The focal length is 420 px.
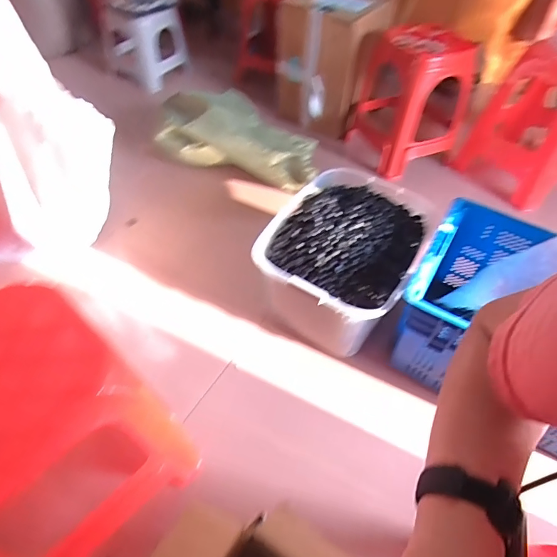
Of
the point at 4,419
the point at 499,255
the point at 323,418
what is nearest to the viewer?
the point at 4,419

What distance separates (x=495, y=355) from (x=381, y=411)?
809 mm

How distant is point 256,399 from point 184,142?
88.3 centimetres

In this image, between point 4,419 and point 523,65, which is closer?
point 4,419

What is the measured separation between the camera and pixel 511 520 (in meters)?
0.297

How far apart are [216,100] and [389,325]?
90.2 centimetres

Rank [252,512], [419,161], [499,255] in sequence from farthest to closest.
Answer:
[419,161] > [499,255] > [252,512]

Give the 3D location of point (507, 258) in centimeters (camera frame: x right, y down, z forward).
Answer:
(58.5, -5.2, 106.2)

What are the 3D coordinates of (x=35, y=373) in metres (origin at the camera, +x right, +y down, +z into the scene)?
(-0.326, 0.127, 0.557)

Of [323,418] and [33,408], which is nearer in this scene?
[33,408]

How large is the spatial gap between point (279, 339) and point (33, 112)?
0.781 meters

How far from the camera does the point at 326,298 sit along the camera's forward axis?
91.3 cm

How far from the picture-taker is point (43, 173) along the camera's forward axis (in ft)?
3.210

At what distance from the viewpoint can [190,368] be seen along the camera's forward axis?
1.130 metres

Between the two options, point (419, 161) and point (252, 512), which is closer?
point (252, 512)

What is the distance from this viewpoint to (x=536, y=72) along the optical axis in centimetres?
148.3

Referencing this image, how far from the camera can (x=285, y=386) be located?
1095mm

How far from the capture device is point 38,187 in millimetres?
1005

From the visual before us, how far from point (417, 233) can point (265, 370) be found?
0.549 metres

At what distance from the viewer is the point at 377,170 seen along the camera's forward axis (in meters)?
1.659

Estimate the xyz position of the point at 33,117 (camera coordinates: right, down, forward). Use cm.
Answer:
(-51.7, -34.1, 87.9)

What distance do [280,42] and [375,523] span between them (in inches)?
68.85

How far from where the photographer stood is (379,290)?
3.255ft
